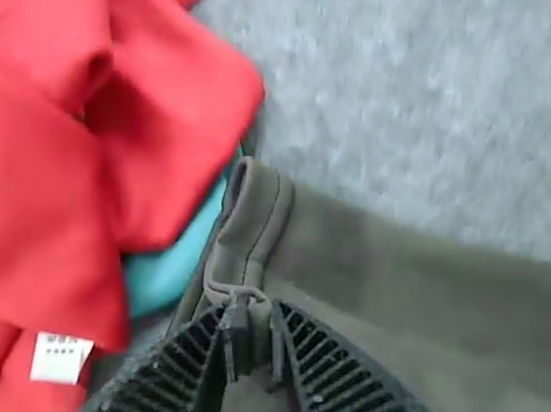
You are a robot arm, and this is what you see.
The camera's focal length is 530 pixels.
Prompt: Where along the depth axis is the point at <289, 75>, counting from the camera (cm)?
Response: 21.6 centimeters.

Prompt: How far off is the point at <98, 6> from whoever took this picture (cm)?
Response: 16.8 centimeters.

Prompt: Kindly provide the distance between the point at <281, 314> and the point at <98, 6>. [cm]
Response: 11.4 centimeters.

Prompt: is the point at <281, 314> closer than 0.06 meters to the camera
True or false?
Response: False.

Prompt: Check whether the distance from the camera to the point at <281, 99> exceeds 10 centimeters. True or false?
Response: True.

